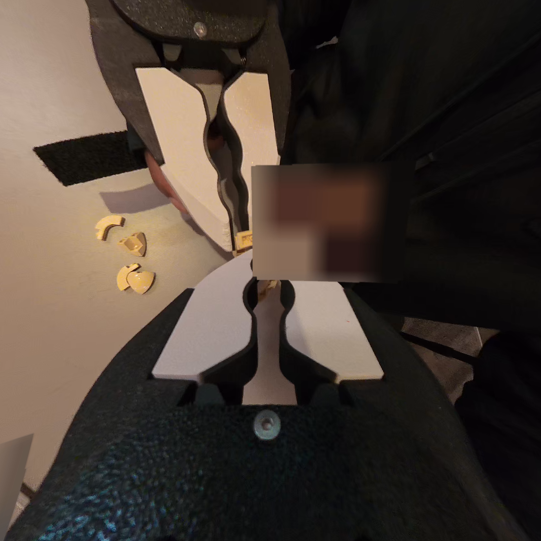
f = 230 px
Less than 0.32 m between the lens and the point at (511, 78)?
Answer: yes
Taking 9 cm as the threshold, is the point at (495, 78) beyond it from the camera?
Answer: yes
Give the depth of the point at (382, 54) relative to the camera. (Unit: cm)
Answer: Its depth is about 21.2 cm.
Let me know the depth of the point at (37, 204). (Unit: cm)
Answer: Approximately 18.4 cm.
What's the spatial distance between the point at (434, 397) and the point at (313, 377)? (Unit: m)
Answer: The distance is about 0.031 m.
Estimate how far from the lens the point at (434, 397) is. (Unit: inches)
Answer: That's 2.3 in.
